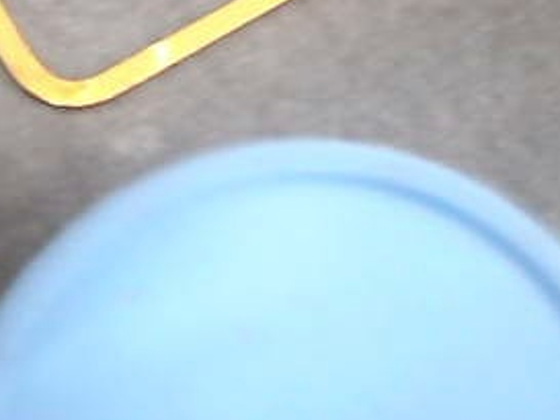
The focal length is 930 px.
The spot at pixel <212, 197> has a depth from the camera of 0.081m.
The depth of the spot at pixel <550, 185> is 0.197m.
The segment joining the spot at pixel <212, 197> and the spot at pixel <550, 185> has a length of 0.132m.
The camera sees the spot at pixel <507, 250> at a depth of 0.084m.
